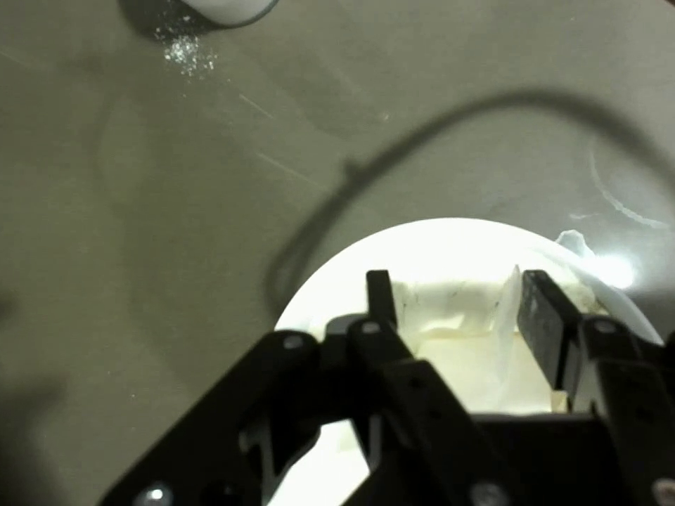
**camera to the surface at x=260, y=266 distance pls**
roughly 30.5 centimeters

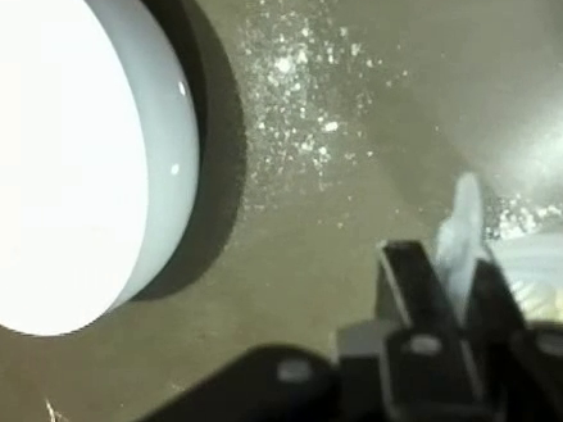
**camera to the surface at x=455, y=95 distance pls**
roughly 33.8 centimeters

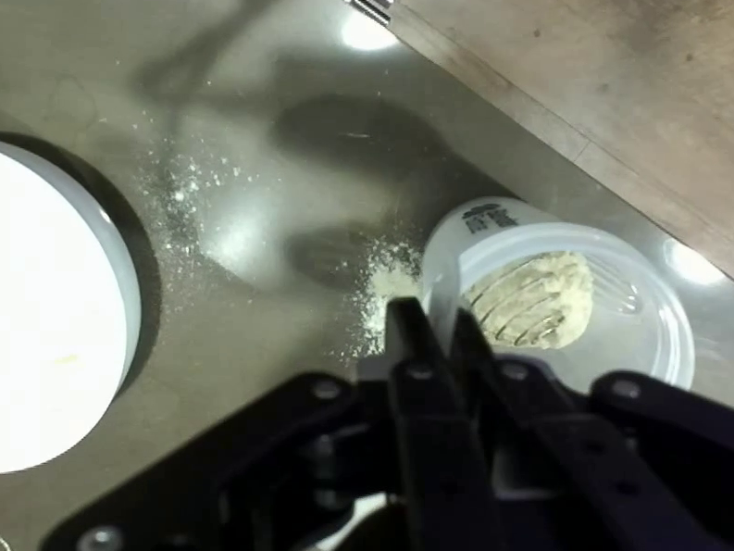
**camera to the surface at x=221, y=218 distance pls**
roughly 35.3 centimeters

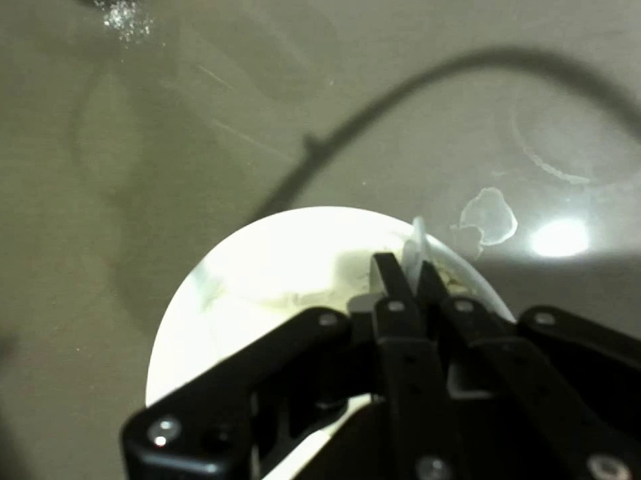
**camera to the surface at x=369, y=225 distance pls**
roughly 18.9 centimeters

